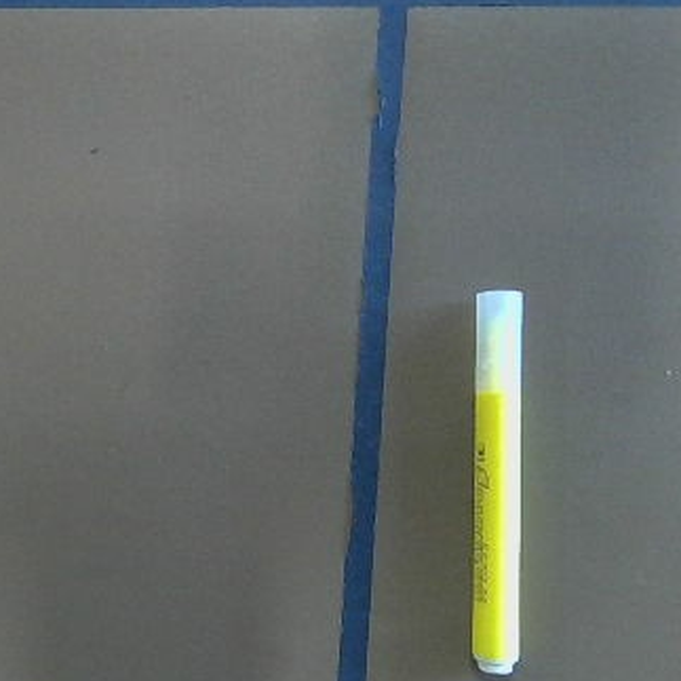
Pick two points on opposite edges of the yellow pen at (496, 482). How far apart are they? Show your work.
True size ≈ 13.2 cm
Edges: (495, 673), (498, 292)
Size in the image = sqrt((498 - 495)^2 + (673 - 292)^2) = 381 px
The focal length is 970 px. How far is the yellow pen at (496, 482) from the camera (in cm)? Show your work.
Distance = focal length * true size / size in the image = 970 * 13.2 / 381 = 33.6 cm
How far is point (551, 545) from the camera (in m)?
0.35
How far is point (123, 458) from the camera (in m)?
0.37
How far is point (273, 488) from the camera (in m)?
0.36
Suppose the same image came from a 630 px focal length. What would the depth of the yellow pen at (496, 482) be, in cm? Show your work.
Distance = focal length * true size / size in the image = 630 * 13.2 / 381 = 21.8 cm
